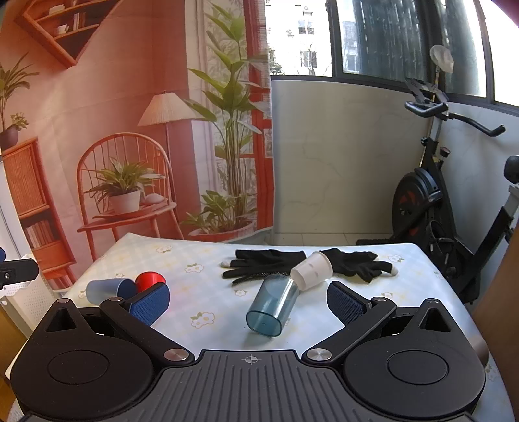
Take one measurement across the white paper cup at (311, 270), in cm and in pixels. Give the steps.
Actual size ~ 5.6 cm
Edges: (303, 260), (320, 282)
Size in the image = sqrt((320 - 303)**2 + (282 - 260)**2) = 28 px
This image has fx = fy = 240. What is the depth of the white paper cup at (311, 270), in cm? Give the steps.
Depth = focal length * actual size / size in the image = 240 * 5.6 / 28 = 48.0 cm
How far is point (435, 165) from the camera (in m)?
0.863
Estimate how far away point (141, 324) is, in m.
0.071
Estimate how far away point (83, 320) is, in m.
0.065
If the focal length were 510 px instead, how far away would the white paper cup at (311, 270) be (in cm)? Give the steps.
Depth = focal length * actual size / size in the image = 510 * 5.6 / 28 = 102.0 cm
